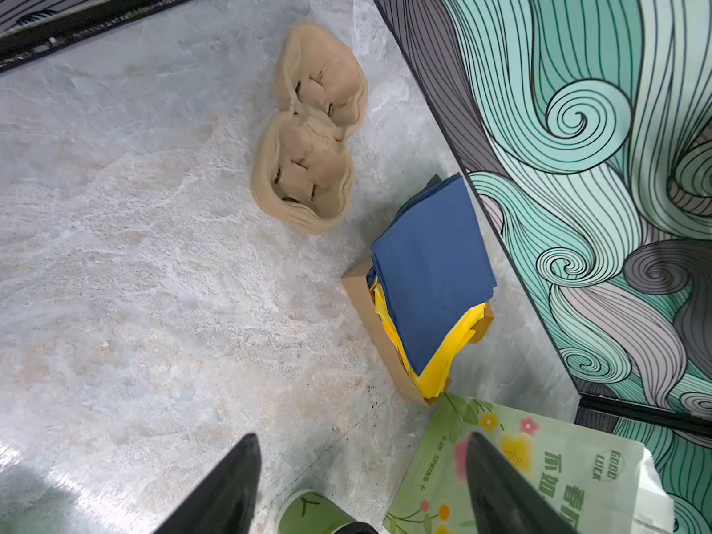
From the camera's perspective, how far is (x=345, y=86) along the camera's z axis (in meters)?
0.38

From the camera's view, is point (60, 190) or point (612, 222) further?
point (612, 222)

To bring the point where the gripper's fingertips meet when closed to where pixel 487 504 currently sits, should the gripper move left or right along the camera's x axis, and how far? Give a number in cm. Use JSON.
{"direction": "right", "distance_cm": 3.3}

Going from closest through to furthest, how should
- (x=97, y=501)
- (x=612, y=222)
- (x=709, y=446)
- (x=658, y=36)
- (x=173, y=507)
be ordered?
(x=97, y=501), (x=173, y=507), (x=658, y=36), (x=612, y=222), (x=709, y=446)

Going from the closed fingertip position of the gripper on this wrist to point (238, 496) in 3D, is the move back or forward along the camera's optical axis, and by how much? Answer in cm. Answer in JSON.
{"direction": "back", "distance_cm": 1.8}

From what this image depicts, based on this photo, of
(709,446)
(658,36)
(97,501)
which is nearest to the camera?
(97,501)

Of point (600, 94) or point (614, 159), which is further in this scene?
point (614, 159)

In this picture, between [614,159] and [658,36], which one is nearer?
[658,36]

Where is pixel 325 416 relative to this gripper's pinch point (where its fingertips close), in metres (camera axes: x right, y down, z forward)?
(-0.040, 0.129, 0.292)

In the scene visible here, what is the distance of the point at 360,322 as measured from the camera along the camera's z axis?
0.43 meters

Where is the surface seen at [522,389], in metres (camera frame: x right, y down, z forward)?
(0.381, 0.262, 0.665)

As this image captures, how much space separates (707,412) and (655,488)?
0.63 meters

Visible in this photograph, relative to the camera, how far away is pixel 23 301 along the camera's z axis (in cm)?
24.6

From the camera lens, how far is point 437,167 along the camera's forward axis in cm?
55.4

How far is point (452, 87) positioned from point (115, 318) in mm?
593

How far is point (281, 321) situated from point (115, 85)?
27.0 cm

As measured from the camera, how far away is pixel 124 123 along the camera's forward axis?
0.968 feet

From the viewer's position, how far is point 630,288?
600 mm

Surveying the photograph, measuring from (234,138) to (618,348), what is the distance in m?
0.92

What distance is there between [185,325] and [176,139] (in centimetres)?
18.0

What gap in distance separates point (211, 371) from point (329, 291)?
0.530 feet

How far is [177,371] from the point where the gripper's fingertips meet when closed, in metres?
0.28

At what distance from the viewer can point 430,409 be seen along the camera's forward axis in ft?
1.62

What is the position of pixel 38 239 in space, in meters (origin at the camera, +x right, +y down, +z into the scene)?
(-0.261, -0.021, 0.255)

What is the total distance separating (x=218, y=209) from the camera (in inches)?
13.16

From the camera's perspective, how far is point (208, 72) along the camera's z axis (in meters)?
0.34

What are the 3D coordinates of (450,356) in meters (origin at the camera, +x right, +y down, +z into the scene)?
(0.158, 0.140, 0.490)
